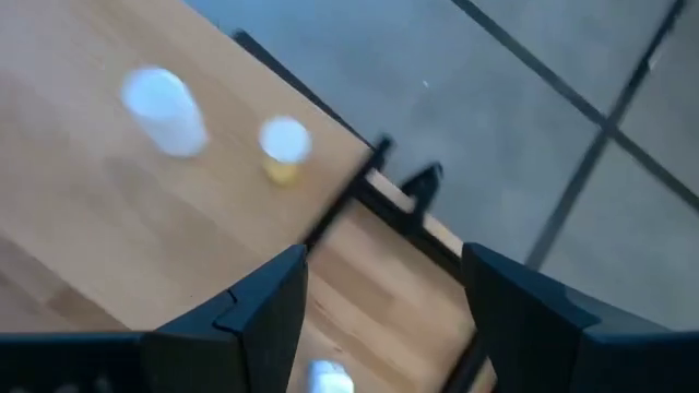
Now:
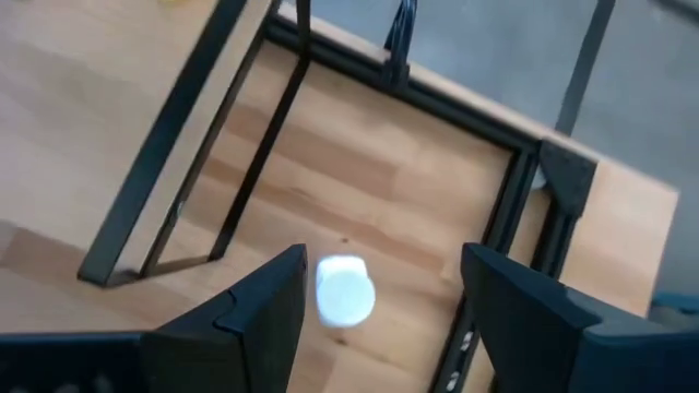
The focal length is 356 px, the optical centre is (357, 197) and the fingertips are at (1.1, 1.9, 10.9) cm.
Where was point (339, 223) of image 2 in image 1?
[335, 333]
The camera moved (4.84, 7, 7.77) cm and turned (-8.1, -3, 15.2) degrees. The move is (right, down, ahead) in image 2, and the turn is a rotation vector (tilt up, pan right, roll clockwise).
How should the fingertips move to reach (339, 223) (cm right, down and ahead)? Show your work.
In image 1: (335, 333)
Lens distortion: small
With the camera's turn undone = (335, 333) rotated by (8.1, 3, -15.2) degrees = (382, 277)
Parallax in y = 277 - 223 = 54 px
Pixels from centre = 277 - 197 = 80 px
Depth = (focal length · move down - pixels from centre · move ahead) / parallax = (356 · 7 - 80 · 7.77) / 54 = (2492 - 621.6) / 54 = 1870.4 / 54 = 34.6 cm
Right of the camera = (x - centre x) · depth / focal length = (339 - 357) · 34.6 / 356 = -1.7 cm
Down from the camera = (y - centre y) · depth / focal length = (223 - 197) · 34.6 / 356 = 2.5 cm
From the fingertips = (right, down, depth) - fingertips = (-1.7, 2.5, 34.6) - (1.1, 1.9, 10.9) = (-2.8, 0.6, 23.7) cm
Is that point where the fingertips would close? no
